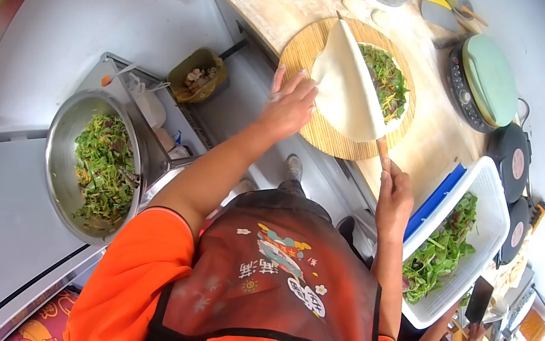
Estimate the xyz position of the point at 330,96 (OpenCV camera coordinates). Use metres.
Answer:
(0.130, -0.165, 0.479)

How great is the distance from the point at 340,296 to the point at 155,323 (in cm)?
22.4

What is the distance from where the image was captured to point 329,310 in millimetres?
230

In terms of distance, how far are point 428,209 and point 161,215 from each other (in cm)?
54.6

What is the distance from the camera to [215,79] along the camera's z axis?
1.020m

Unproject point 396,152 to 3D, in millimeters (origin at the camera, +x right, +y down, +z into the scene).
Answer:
(313, -51, 515)

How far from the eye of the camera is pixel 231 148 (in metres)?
0.402

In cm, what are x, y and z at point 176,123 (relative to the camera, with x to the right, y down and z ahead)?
(-43.4, -22.1, 96.6)

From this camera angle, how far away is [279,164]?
1.336 metres

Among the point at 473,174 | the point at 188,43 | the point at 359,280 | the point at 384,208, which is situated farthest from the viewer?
the point at 188,43

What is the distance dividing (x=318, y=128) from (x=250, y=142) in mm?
174

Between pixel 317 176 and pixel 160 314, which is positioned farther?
pixel 317 176

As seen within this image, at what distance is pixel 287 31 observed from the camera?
0.492 metres

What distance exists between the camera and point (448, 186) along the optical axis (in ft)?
1.417

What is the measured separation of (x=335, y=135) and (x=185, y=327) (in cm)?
47.6

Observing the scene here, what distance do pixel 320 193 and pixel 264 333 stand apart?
1365 mm

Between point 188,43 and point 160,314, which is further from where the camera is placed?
point 188,43

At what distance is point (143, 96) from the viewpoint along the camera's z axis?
76.9 cm

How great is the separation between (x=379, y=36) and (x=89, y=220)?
98.6 cm

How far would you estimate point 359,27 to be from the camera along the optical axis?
0.475m

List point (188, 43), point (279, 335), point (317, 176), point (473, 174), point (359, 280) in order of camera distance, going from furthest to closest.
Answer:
point (317, 176) > point (188, 43) > point (473, 174) > point (359, 280) > point (279, 335)

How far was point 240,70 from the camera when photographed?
1295mm
